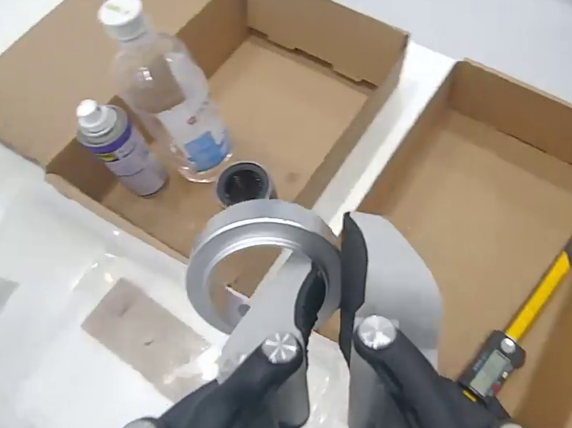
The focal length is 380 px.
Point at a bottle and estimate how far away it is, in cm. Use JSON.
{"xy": [158, 76], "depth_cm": 27.4}
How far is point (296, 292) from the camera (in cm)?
10.9
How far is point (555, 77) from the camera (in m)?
1.539
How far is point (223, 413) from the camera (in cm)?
7.2
